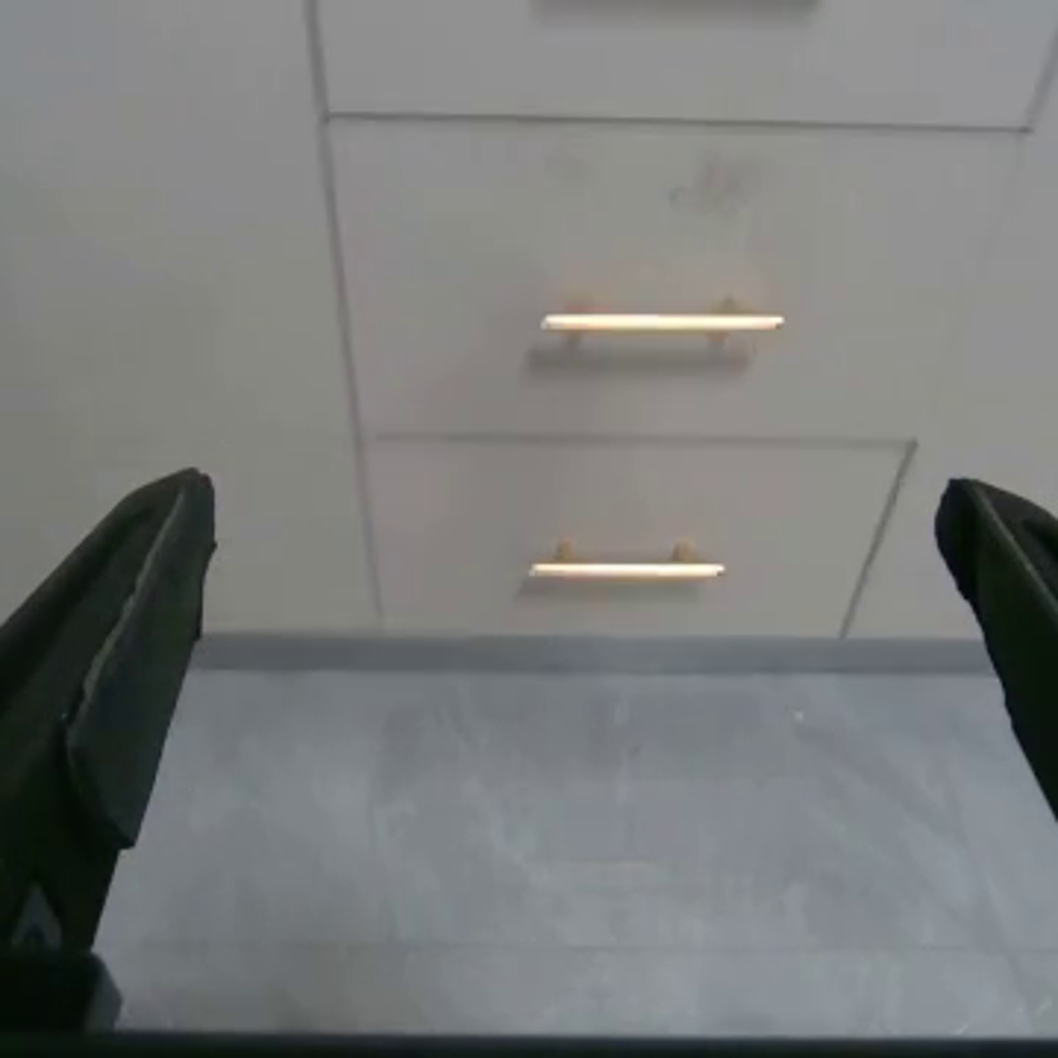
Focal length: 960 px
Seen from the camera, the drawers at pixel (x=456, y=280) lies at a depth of 64cm.
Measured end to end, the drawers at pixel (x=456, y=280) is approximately 43cm.
